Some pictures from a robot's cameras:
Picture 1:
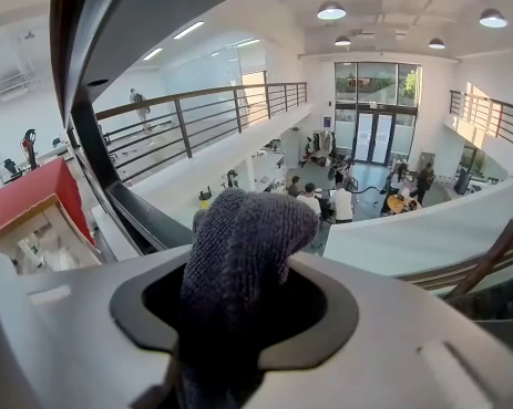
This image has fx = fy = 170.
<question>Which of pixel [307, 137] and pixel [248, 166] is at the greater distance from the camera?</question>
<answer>pixel [307, 137]</answer>
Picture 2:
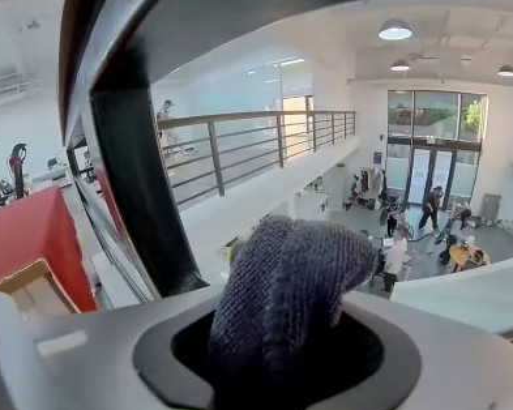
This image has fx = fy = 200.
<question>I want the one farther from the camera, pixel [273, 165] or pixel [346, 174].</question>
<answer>pixel [346, 174]</answer>
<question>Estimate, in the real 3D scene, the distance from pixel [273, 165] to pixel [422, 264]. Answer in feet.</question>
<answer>14.7 ft</answer>
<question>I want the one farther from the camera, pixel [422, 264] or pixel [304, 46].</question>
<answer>pixel [422, 264]</answer>
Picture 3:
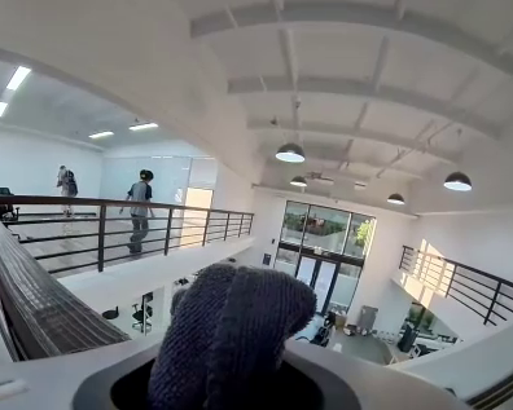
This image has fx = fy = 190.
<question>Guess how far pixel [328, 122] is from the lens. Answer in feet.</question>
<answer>14.8 ft</answer>
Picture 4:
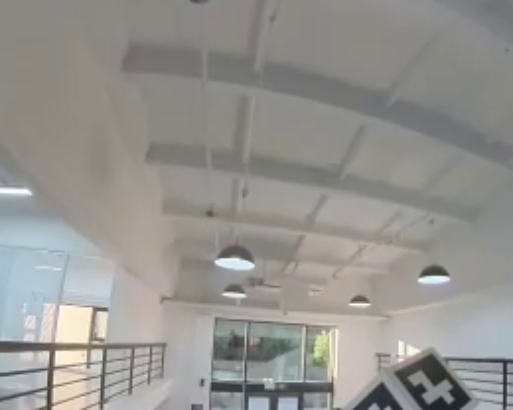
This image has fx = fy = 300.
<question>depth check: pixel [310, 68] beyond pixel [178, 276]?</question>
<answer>no</answer>
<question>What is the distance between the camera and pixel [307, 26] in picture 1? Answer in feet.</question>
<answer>12.1 ft</answer>
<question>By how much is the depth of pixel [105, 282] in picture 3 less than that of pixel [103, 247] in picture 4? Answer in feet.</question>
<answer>6.5 ft</answer>
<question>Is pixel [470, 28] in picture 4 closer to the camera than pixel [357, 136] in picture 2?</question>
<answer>yes</answer>
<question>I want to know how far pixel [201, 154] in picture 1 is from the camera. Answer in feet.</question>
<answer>7.5 ft</answer>
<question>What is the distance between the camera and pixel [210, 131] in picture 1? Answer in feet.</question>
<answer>7.9 ft</answer>
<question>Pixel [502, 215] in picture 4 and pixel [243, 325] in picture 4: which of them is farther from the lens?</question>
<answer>pixel [243, 325] in picture 4</answer>
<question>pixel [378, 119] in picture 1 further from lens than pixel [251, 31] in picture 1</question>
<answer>yes</answer>
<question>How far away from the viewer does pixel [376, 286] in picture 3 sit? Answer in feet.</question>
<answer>21.0 ft</answer>
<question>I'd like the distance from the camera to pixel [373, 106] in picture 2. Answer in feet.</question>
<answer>18.0 ft</answer>
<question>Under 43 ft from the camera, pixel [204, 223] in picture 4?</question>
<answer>yes</answer>
